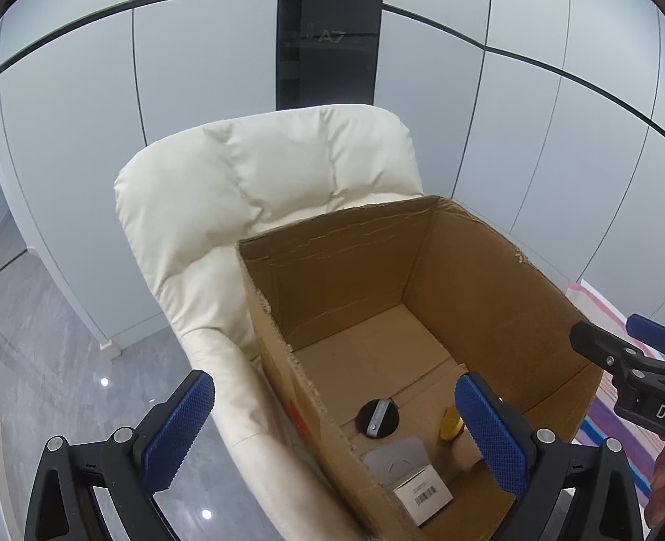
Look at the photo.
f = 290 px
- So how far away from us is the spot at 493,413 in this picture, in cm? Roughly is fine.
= 7
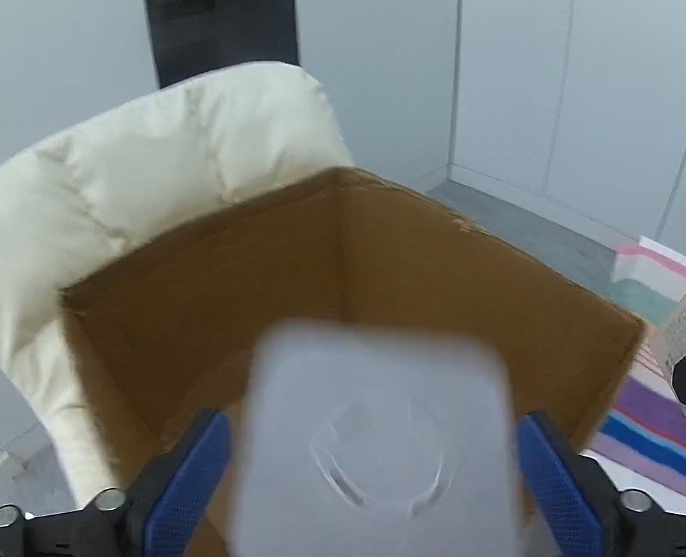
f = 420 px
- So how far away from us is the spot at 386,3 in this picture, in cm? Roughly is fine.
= 103
